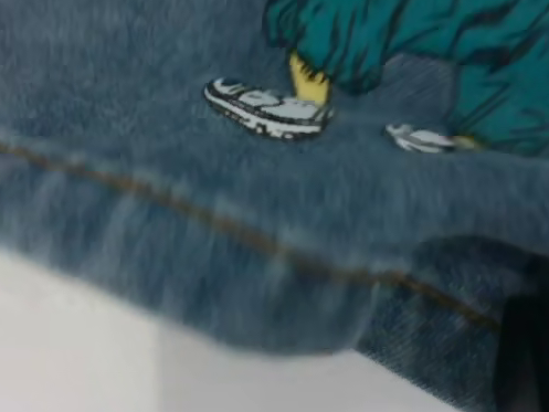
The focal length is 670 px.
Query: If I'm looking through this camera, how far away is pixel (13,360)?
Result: 15.8 centimeters
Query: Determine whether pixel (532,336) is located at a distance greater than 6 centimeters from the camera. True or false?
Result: true
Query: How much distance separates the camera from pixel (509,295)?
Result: 12.0 centimeters
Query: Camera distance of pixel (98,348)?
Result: 15.7 centimeters
